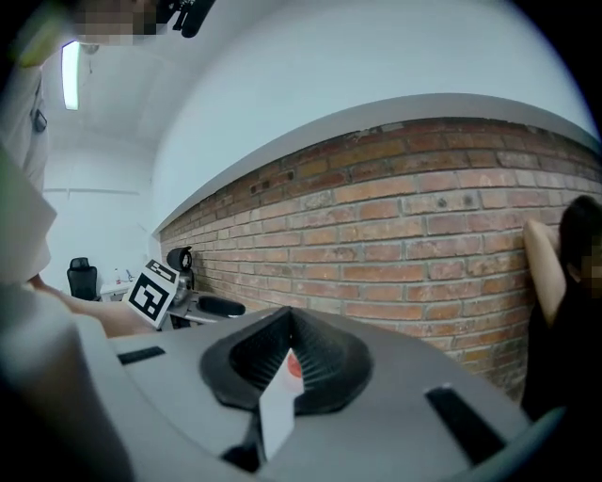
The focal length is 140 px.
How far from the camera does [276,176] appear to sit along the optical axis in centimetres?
51.6

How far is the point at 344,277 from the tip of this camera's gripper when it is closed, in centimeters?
33.9

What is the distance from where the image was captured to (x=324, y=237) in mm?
437

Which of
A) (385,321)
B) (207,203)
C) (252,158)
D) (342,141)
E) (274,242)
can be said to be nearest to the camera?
(385,321)

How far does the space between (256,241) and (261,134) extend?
0.398 metres

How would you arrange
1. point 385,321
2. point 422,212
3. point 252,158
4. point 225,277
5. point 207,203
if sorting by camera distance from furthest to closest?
point 207,203 → point 225,277 → point 252,158 → point 385,321 → point 422,212

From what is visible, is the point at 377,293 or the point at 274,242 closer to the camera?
the point at 377,293

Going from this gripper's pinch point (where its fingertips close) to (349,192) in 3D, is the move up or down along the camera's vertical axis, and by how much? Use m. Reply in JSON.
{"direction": "up", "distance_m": 0.190}

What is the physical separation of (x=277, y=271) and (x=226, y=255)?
34.9 centimetres

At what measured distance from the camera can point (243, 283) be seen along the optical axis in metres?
0.639

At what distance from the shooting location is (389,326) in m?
0.338

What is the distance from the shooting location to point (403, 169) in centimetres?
31.3

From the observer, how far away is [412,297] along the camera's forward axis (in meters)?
0.311

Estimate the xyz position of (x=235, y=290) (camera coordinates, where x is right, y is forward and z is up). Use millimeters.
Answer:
(-330, 674, -263)

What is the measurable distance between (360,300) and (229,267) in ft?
2.067

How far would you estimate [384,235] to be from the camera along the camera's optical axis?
35.0 centimetres

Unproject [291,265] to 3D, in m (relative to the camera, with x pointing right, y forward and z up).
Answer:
(-0.031, 0.501, -0.095)

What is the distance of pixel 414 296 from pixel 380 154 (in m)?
0.403

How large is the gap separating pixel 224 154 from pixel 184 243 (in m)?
0.976

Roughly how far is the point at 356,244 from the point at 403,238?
0.422 ft

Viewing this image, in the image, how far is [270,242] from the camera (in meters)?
0.545

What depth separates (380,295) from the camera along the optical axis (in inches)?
14.02

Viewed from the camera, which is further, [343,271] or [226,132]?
[226,132]

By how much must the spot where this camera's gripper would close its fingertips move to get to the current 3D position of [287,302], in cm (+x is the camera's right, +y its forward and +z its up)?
(-4.0, 40.9, -18.9)

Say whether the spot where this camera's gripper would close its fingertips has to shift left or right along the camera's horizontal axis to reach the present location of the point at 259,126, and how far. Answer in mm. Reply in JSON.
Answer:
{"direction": "left", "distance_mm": 119}

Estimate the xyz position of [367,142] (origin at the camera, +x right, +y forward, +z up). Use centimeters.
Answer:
(20.0, 35.1, 28.6)

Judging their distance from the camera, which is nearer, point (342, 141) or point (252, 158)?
point (342, 141)
